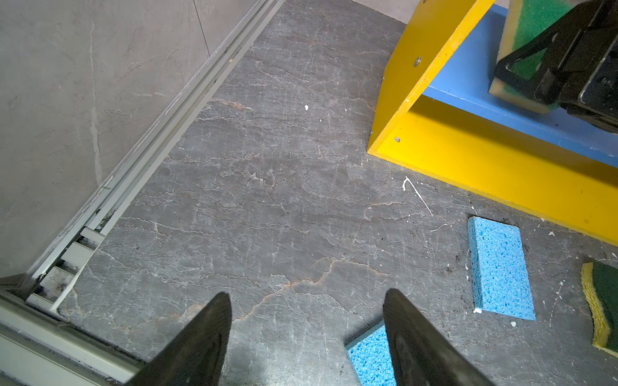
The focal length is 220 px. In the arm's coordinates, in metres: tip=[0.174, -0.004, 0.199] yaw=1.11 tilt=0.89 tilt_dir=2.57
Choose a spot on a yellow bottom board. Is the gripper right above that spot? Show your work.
Yellow bottom board: pixel (455, 146)
Going straight down, the gripper lands at: (286, 294)
Gap right in the image ≈ 0.287 m
Gap up in the image ≈ 0.213 m
Image right, in the arm's axes = (cos(yaw), sin(yaw)) = (cos(1.11), sin(1.11)) = (0.445, 0.896)
Image up, in the arm's axes = (-sin(yaw), cos(yaw)) = (-0.896, 0.445)
Move = gap right * image right + gap up * image up = 0.287 * (0.445, 0.896) + 0.213 * (-0.896, 0.445) = (-0.063, 0.352) m
Goal = tip + move = (0.174, -0.004) + (-0.063, 0.352) = (0.111, 0.348) m
Length of the move = sqrt((-0.063)^2 + 0.352^2) = 0.358 m
Lined up (within 0.02 m)? 0.358 >= 0.02, so no
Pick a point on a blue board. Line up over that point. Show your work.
Blue board: pixel (460, 86)
Going straight down, the gripper lands at: (286, 294)
Gap right in the image ≈ 0.176 m
Gap up in the image ≈ 0.192 m
Image right, in the arm's axes = (cos(yaw), sin(yaw)) = (cos(1.11), sin(1.11)) = (0.445, 0.896)
Image up, in the arm's axes = (-sin(yaw), cos(yaw)) = (-0.896, 0.445)
Move = gap right * image right + gap up * image up = 0.176 * (0.445, 0.896) + 0.192 * (-0.896, 0.445) = (-0.094, 0.243) m
Goal = tip + move = (0.174, -0.004) + (-0.094, 0.243) = (0.080, 0.239) m
Length of the move = sqrt((-0.094)^2 + 0.243^2) = 0.261 m
Lined up already (within 0.02 m)? 0.261 >= 0.02, so no
